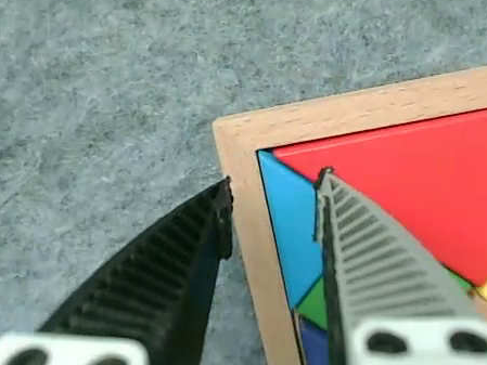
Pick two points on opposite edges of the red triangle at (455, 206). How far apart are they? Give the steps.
True span ≈ 4.5 cm
Edge pixels: (440, 118), (469, 279)
Span in pixels = √((469 - 440)² + (279 - 118)²) = 164 px
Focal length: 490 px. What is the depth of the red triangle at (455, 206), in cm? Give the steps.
Depth = focal length · true span / span in pixels = 490 · 4.5 / 164 = 13.4 cm
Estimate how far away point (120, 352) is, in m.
0.073
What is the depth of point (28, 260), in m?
0.154
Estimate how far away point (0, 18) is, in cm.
13.9
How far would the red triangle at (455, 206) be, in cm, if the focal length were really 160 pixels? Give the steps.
Depth = focal length · true span / span in pixels = 160 · 4.5 / 164 = 4.4 cm
